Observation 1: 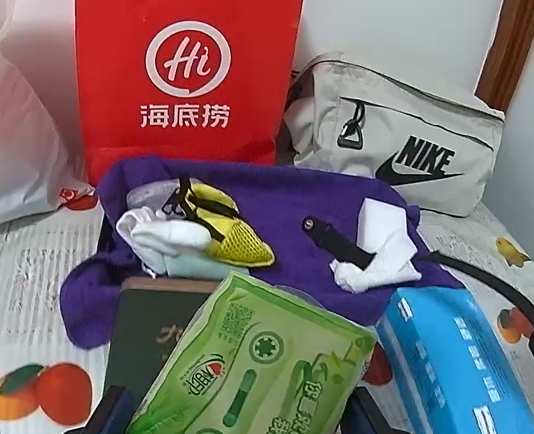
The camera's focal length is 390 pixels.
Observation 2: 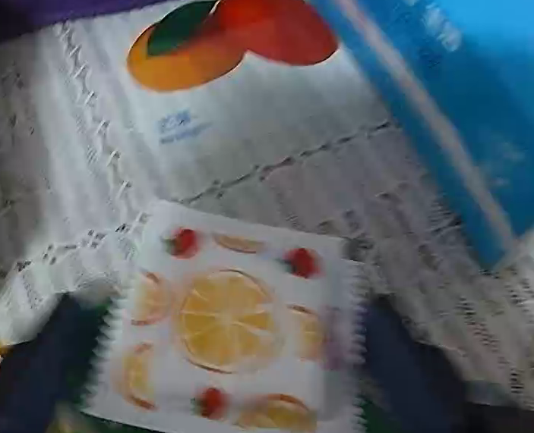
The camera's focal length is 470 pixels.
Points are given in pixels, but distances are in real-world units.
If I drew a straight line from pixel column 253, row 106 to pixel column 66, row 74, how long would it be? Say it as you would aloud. Three inches.
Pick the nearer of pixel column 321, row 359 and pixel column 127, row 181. Pixel column 321, row 359.
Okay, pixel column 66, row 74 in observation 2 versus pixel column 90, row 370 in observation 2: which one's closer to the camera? Pixel column 90, row 370 in observation 2.
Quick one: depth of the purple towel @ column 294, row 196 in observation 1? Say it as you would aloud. Nineteen inches.
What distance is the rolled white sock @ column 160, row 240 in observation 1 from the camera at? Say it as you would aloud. Eleven inches.
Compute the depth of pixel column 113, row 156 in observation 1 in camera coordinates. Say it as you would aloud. Seventeen inches.
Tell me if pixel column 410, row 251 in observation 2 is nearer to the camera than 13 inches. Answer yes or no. Yes.
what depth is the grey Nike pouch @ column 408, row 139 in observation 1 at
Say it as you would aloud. Nineteen inches.
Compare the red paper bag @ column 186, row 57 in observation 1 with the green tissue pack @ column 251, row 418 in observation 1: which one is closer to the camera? The green tissue pack.
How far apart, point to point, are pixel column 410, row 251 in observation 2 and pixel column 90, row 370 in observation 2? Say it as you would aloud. Four inches.
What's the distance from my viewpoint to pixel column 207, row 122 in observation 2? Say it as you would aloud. Six inches.
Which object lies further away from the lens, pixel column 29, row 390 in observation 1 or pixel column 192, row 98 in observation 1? Pixel column 192, row 98 in observation 1.
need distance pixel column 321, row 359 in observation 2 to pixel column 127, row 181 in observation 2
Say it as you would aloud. Three inches.
